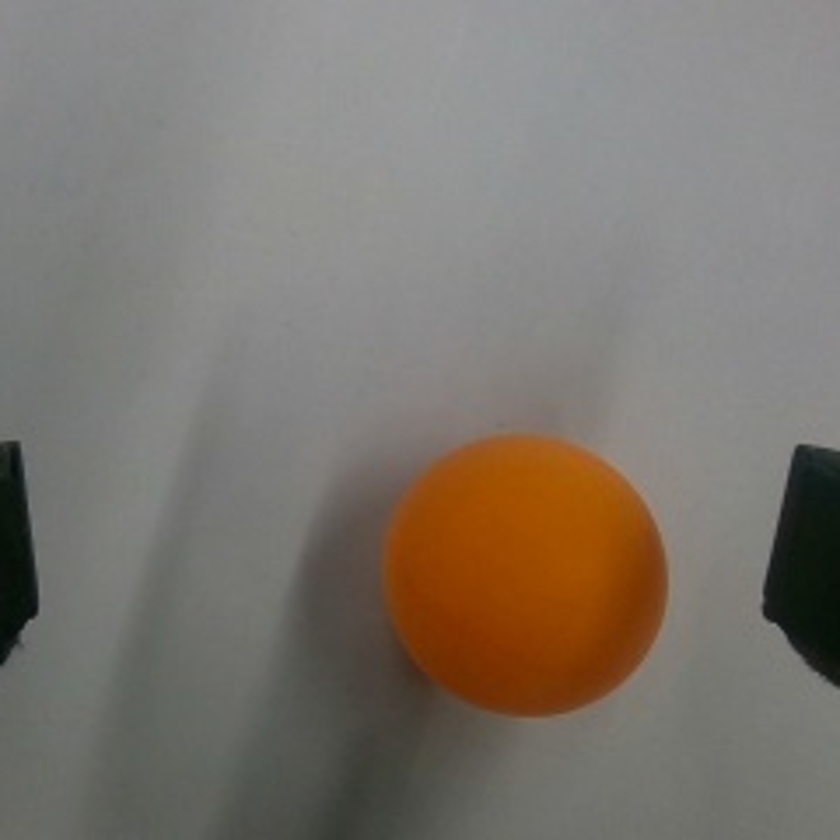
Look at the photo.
(1) How far from the camera would you say the orange ball is?
A. 6 centimeters
B. 10 centimeters
C. 4 centimeters
D. 15 centimeters
Solution: B. 10 centimeters
(2) How wide is the orange ball from the gripper's point of view?
A. 21 centimeters
B. 12 centimeters
C. 7 centimeters
D. 4 centimeters
Solution: D. 4 centimeters
